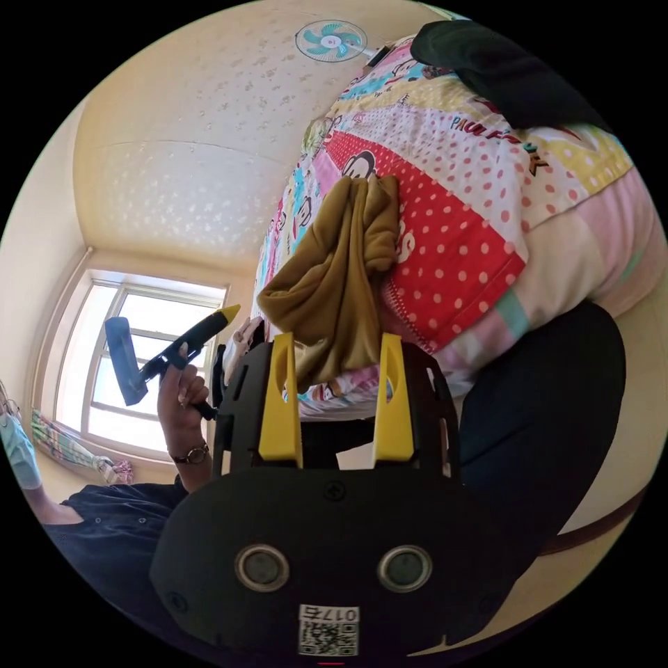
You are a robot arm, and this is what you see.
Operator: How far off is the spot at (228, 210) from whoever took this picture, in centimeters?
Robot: 133.5
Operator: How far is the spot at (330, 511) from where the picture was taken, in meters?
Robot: 0.039
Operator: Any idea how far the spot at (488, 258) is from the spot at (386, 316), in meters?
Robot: 0.114
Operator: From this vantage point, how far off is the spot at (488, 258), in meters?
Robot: 0.109
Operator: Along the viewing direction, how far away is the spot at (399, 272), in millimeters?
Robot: 189
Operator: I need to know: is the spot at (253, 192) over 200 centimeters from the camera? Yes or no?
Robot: No.
